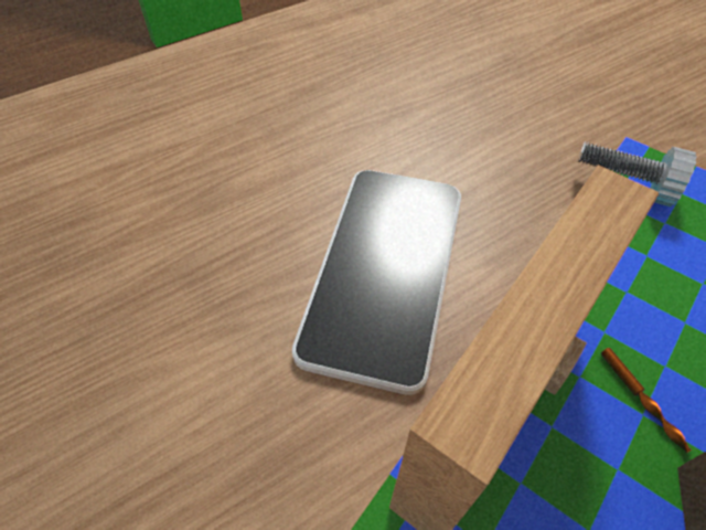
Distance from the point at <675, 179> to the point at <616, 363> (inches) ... 5.4
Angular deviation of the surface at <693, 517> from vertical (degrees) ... 0
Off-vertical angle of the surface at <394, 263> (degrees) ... 90
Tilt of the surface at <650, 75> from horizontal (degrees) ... 0
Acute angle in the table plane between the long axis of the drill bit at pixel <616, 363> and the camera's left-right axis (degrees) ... 65
